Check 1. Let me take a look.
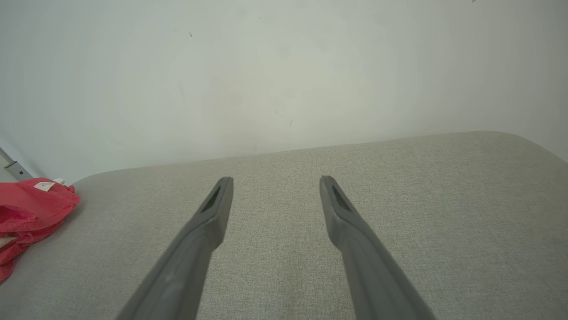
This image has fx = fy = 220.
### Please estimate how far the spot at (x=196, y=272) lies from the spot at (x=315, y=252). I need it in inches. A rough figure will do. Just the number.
8

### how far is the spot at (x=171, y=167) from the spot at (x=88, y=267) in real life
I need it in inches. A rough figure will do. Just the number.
9

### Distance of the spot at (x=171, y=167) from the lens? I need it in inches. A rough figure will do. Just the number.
19

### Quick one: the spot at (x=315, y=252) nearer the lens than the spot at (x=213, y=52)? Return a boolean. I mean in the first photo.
true

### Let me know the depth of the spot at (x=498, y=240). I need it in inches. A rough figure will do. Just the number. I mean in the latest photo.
8

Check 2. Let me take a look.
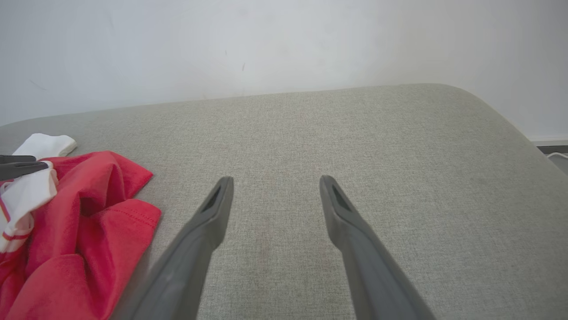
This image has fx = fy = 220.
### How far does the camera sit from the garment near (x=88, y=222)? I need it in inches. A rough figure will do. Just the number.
7

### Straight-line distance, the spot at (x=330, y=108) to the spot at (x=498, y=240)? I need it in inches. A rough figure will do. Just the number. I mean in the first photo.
15

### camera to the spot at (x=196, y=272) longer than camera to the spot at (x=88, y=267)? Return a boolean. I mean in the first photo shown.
false

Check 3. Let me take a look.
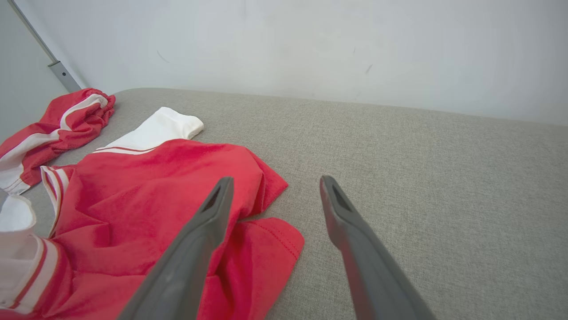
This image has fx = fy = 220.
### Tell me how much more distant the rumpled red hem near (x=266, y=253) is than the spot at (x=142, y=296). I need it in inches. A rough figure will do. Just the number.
4

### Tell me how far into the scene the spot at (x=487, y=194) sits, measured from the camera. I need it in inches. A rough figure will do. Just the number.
8

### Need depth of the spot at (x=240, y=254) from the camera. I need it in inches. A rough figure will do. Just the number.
6

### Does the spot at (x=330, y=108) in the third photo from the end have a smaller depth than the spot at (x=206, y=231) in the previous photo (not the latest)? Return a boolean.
false

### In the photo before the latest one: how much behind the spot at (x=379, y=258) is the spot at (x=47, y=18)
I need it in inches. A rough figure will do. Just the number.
14

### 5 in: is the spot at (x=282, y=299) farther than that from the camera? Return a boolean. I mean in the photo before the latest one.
true

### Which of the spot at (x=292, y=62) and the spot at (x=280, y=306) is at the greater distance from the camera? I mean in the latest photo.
spot at (x=292, y=62)

